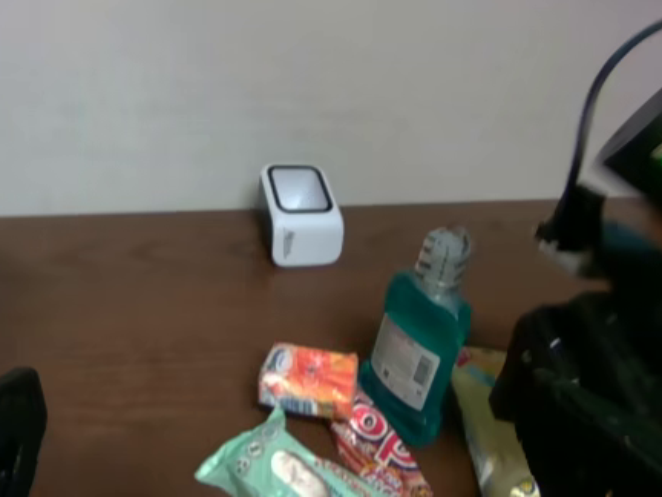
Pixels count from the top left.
If the red-orange candy wrapper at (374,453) stays put, which way does the green packet at (262,465) go to reach it, right or left?
[A] right
[B] left
Answer: A
Which way in the image, up or down, should the robot move the green packet at (262,465) to put it at the small orange packet at (307,381)?
[A] down
[B] up
Answer: B
Is the measured width of the small orange packet at (307,381) below 3.6 cm?
[A] No
[B] Yes
Answer: A
What camera-frame translation would place the red-orange candy wrapper at (374,453) exactly where the small orange packet at (307,381) is (left/right, up/down, forward/back)?
[A] 5 cm to the right, 5 cm up and 1 cm forward
[B] 5 cm to the left, 5 cm down and 1 cm forward
[C] 5 cm to the right, 5 cm down and 1 cm forward
[D] 5 cm to the left, 5 cm up and 1 cm forward
Answer: D
